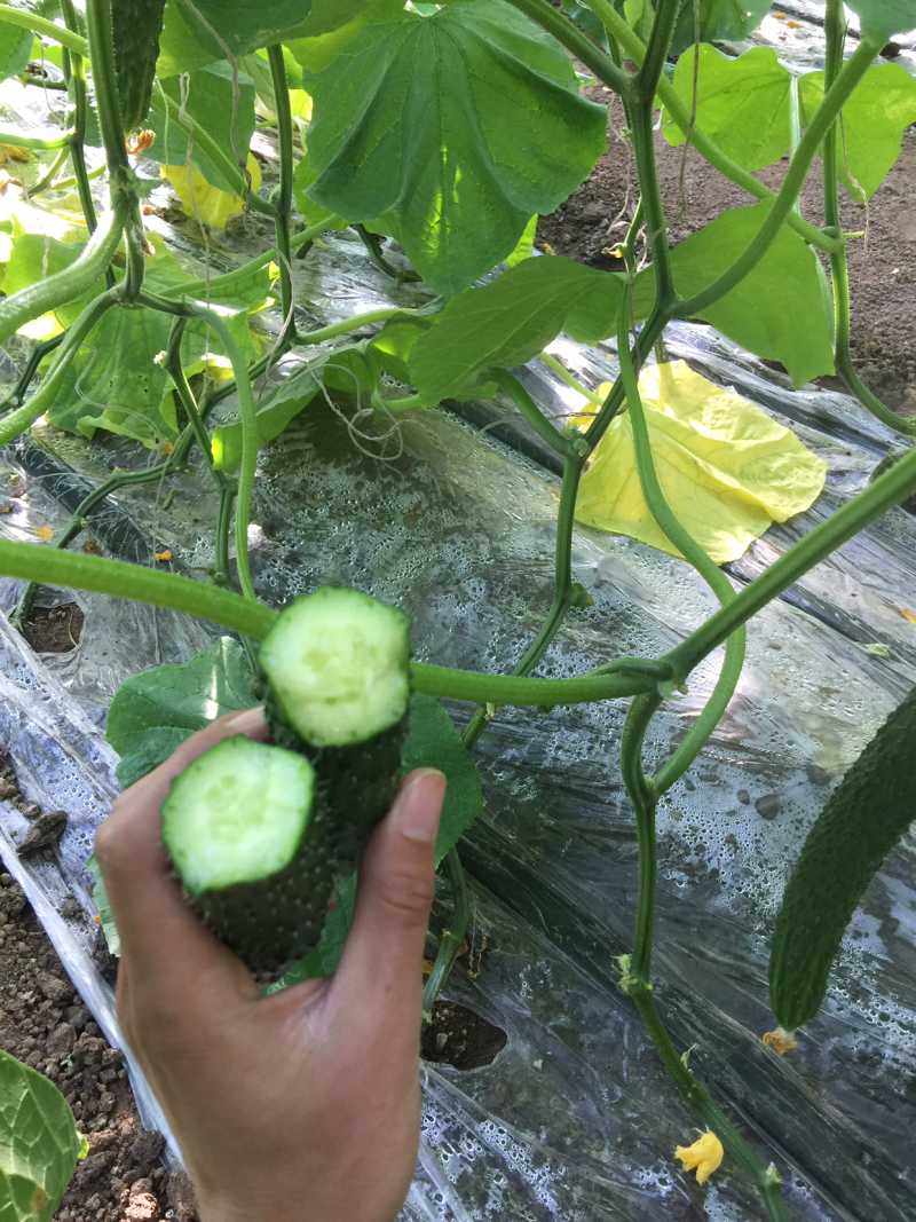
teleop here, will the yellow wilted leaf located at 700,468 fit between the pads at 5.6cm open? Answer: nope
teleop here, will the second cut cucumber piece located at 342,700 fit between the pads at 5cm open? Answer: yep
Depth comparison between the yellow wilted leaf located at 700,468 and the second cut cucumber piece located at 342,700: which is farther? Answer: the yellow wilted leaf
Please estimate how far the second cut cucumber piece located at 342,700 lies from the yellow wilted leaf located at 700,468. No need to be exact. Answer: roughly 43cm
